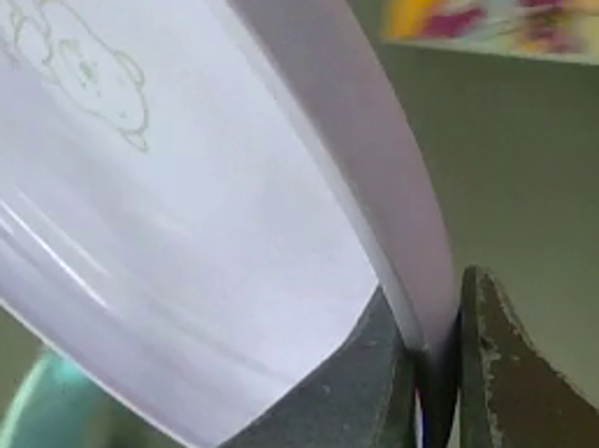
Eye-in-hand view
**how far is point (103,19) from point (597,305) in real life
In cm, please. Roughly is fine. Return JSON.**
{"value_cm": 20}

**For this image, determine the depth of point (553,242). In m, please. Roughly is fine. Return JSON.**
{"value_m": 0.31}

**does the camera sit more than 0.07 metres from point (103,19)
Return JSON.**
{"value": true}

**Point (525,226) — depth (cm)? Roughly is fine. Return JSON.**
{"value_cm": 31}

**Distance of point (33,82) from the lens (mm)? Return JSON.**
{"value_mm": 196}

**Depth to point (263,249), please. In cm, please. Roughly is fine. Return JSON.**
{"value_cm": 17}

